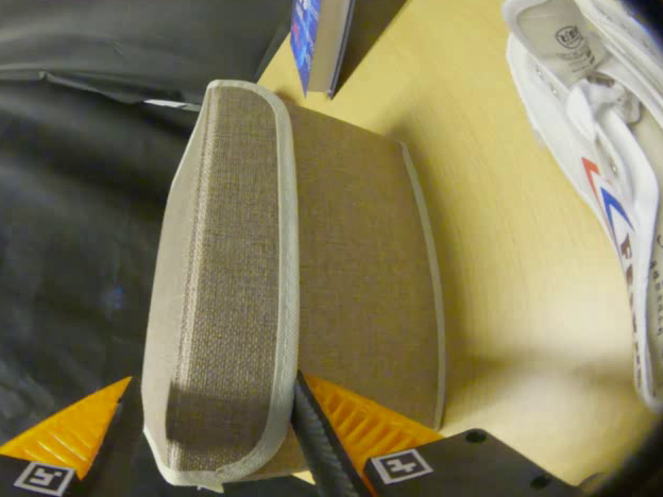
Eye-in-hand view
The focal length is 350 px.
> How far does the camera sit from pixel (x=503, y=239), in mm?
230 millimeters.
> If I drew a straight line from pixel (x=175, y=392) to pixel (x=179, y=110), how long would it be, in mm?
912 millimeters.
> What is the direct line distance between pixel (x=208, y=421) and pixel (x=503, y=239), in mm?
221 millimeters.
